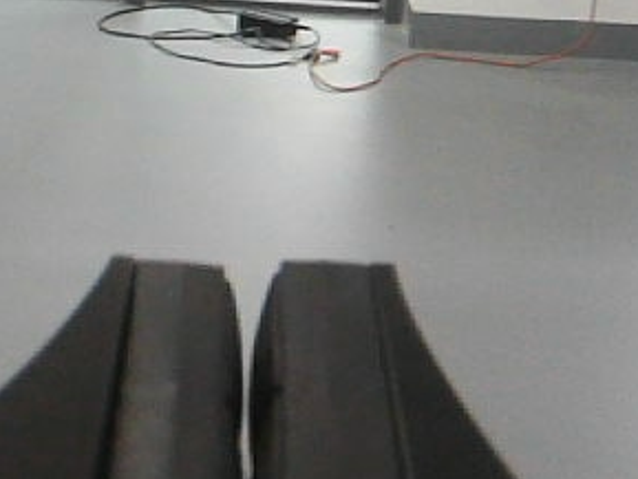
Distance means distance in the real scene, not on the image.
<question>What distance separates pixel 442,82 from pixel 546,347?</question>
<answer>118.9 centimetres</answer>
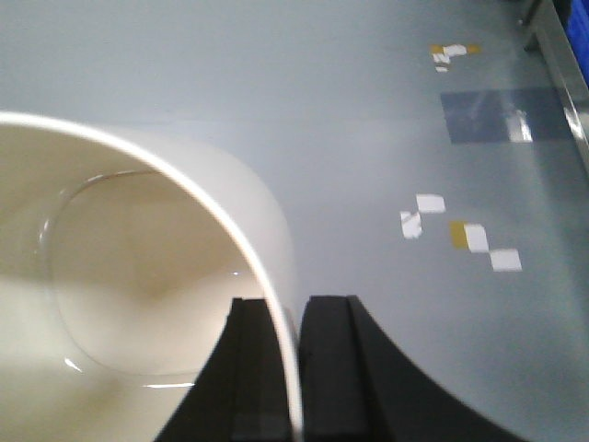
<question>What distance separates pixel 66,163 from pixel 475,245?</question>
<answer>112.8 centimetres</answer>
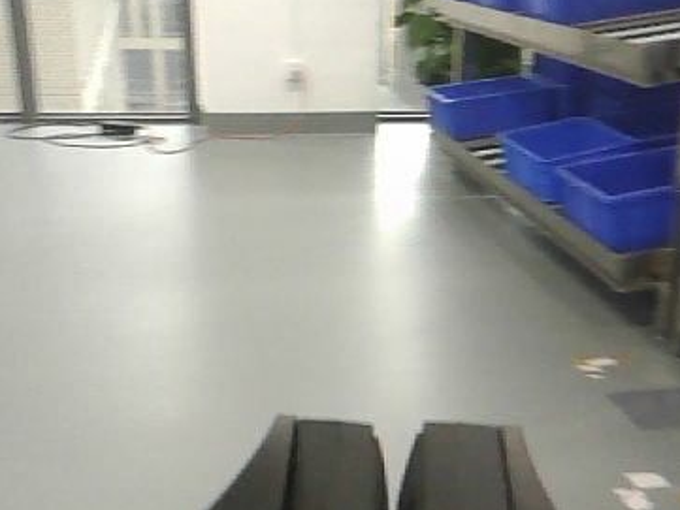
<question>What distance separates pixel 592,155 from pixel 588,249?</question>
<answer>43.1 centimetres</answer>
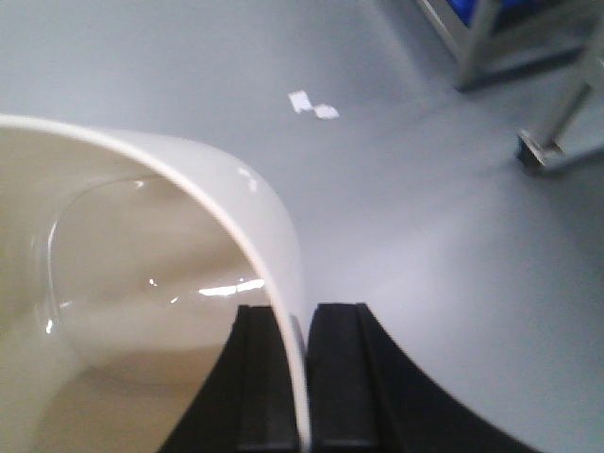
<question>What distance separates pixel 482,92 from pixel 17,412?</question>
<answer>143.3 centimetres</answer>
